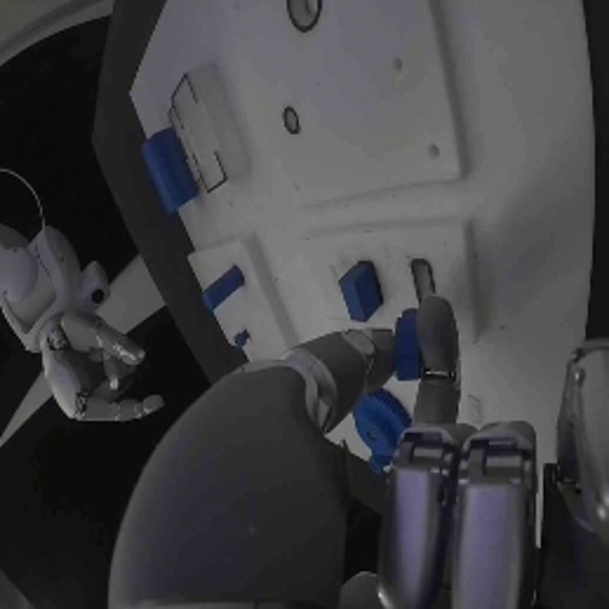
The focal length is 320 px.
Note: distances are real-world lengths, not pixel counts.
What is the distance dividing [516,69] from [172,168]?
0.876ft

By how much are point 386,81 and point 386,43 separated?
12 mm

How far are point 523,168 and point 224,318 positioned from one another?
32.3cm

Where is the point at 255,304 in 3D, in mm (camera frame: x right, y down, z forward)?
(-44, -1, 291)

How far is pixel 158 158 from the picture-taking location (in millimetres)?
270

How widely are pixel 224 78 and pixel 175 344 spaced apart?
46.91 inches

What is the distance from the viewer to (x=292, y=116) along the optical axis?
0.164m

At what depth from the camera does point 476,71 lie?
0.315 feet

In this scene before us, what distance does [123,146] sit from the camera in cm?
42.6

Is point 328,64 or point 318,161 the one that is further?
point 318,161

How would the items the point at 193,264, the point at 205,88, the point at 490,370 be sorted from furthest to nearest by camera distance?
the point at 193,264, the point at 205,88, the point at 490,370

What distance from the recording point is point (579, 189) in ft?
0.272

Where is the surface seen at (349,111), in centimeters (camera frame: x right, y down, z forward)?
(1.7, -6.9, 13.7)

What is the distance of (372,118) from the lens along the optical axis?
129 millimetres

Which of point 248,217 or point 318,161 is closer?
point 318,161

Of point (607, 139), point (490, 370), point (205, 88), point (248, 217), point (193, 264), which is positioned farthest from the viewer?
point (193, 264)

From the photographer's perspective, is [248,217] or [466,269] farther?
[248,217]

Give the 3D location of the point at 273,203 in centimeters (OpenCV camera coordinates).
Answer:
(-2.2, -5.6, 22.5)

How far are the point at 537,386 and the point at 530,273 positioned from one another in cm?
4.9

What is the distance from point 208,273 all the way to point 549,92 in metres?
0.317

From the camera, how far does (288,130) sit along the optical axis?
0.171 metres

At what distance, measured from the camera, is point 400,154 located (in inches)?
4.99

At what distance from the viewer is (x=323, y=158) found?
6.36 inches
